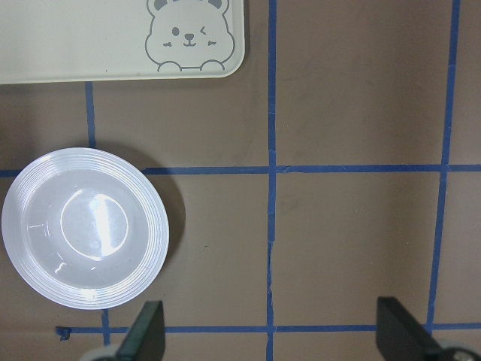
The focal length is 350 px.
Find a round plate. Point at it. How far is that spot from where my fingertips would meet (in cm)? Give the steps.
Where the fingertips would meet: at (268, 308), depth ≈ 16.0 cm
Round plate: at (86, 226), depth ≈ 48.8 cm
Forward = object depth − fingertip depth = 48.8 − 16.0 = 32.8 cm
Right of the fingertips ≈ -23.4 cm
Down from the fingertips ≈ 0.7 cm
Straight-line distance = √(forward² + right² + down²) = √(32.8² + (-23.4)² + 0.7²) = 40.3 cm
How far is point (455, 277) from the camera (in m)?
0.505
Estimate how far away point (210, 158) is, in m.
0.476
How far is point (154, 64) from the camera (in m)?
0.453
